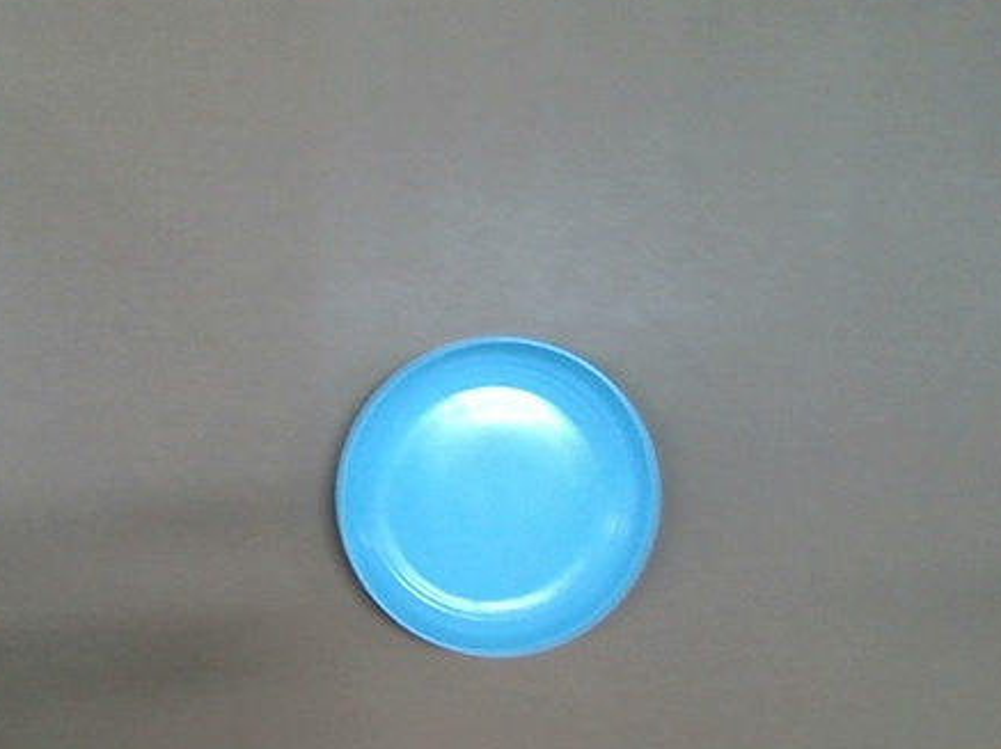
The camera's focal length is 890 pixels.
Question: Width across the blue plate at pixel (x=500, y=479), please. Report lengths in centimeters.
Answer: 19.7 centimeters

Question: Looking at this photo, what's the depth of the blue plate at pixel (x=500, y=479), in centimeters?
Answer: 56.2 centimeters

